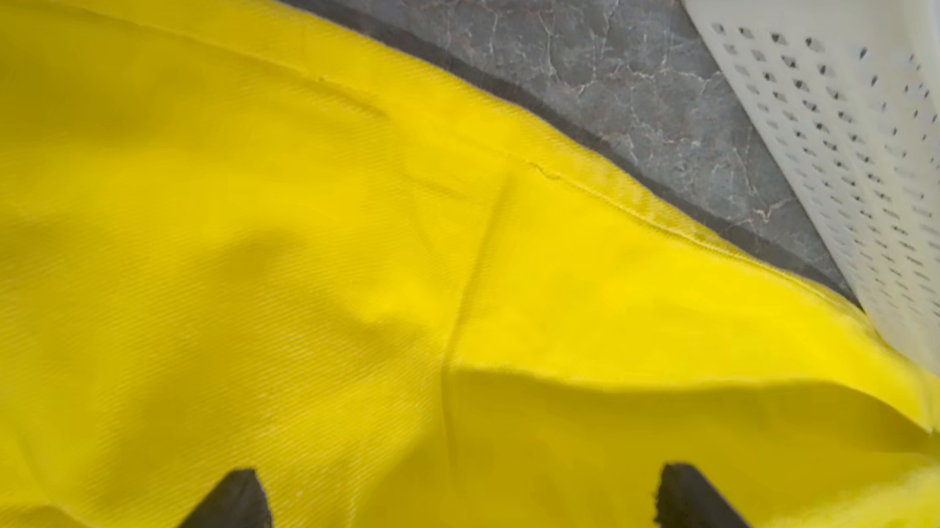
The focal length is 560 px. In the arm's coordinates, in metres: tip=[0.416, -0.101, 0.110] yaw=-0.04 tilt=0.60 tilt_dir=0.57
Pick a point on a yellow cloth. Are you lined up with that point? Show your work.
Yellow cloth: at (78, 236)
Spot straight below the gripper: (314, 334)
Error right in the image: about -0.056 m
Error up in the image: about 0.033 m
Image right, in the arm's axes = (cos(yaw), sin(yaw)) = (cos(-0.04), sin(-0.04)) = (0.999, -0.040)
Image up, in the arm's axes = (-sin(yaw), cos(yaw)) = (0.040, 0.999)
Move = error right * image right + error up * image up = -0.056 * (0.999, -0.040) + 0.033 * (0.040, 0.999) = (-0.055, 0.035) m
Goal = tip + move = (0.416, -0.101) + (-0.055, 0.035) = (0.361, -0.066) m
Length of the move = sqrt((-0.055)^2 + 0.035^2) = 0.065 m
Lined up (within 0.02 m)? 0.065 >= 0.02, so no
